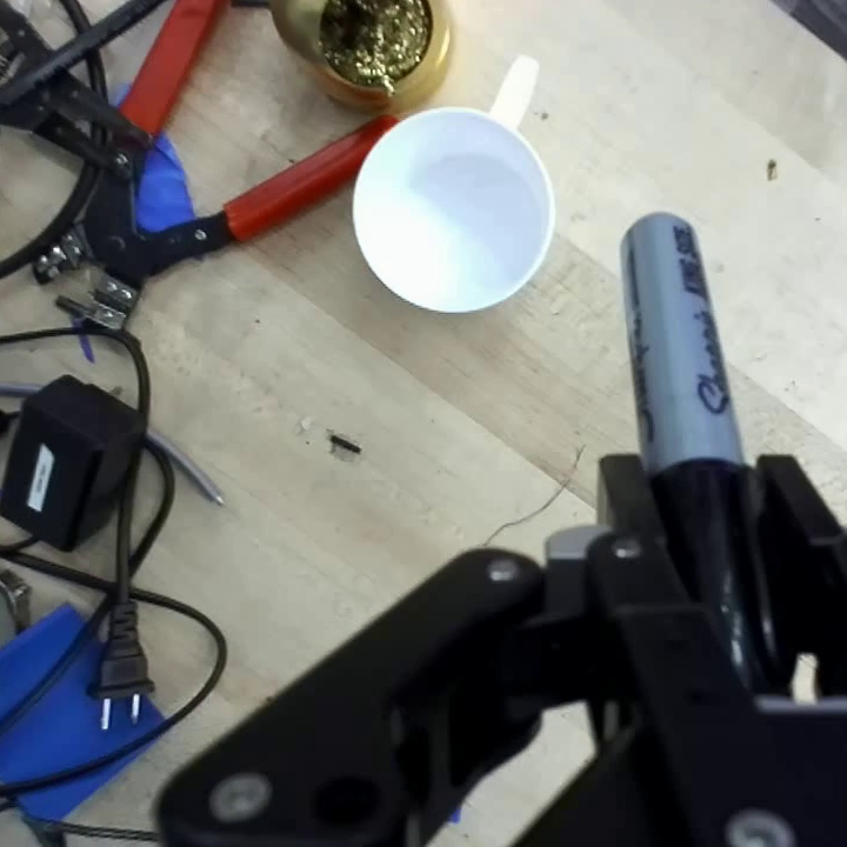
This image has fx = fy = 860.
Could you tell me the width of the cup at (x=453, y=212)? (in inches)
2.9 in
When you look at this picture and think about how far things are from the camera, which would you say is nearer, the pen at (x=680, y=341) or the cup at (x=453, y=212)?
the pen
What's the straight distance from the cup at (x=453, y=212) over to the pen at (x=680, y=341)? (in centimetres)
16.7 cm
